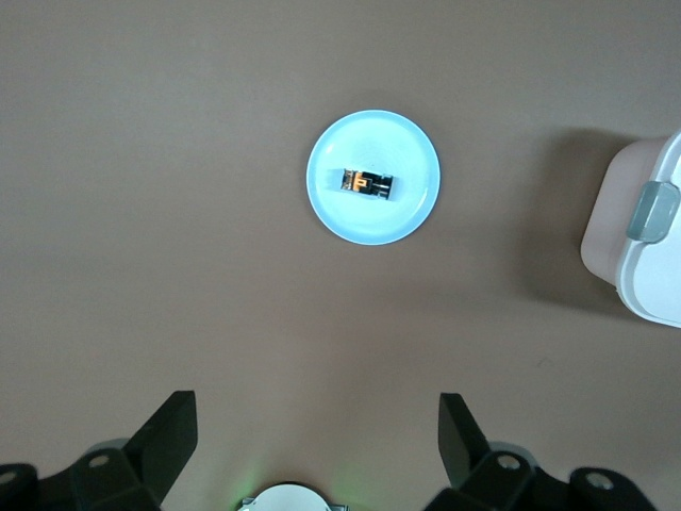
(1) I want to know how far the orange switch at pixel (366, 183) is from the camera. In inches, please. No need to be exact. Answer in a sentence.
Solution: That's 22 in.
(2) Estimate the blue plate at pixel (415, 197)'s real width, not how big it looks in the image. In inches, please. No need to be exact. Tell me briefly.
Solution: 7 in, roughly.
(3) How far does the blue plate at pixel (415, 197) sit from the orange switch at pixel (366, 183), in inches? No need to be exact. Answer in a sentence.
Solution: My estimate is 3 in.
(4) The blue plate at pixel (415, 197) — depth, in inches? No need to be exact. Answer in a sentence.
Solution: Its depth is about 23 in.
